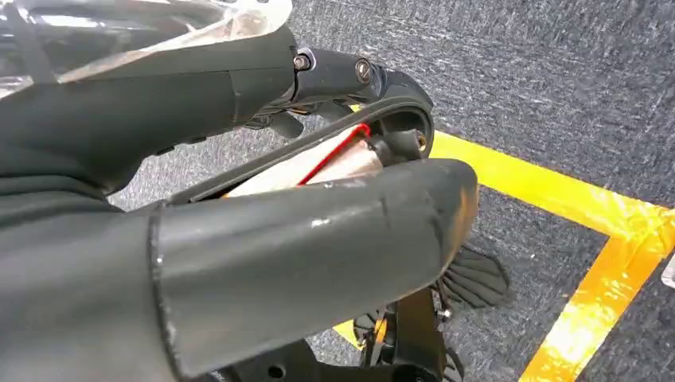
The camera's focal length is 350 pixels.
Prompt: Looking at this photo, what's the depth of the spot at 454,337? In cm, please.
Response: Roughly 63.8 cm.

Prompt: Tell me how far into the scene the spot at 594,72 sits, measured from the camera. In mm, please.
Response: Maybe 502 mm.

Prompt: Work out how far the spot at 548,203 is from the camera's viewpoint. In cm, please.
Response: Depth: 54.1 cm.

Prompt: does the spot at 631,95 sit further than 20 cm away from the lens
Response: yes

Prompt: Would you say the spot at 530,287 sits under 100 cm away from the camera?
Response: yes

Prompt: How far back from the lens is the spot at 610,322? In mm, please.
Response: Somewhere near 506 mm.

